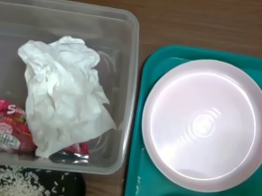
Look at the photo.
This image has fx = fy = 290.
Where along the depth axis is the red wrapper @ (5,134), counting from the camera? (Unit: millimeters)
375 millimeters
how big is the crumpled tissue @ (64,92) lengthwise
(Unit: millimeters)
140 millimeters
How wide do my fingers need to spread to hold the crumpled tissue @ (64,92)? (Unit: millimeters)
98 millimeters
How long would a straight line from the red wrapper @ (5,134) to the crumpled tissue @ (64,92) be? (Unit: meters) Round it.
0.09 meters
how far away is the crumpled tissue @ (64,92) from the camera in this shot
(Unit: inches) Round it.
15 inches
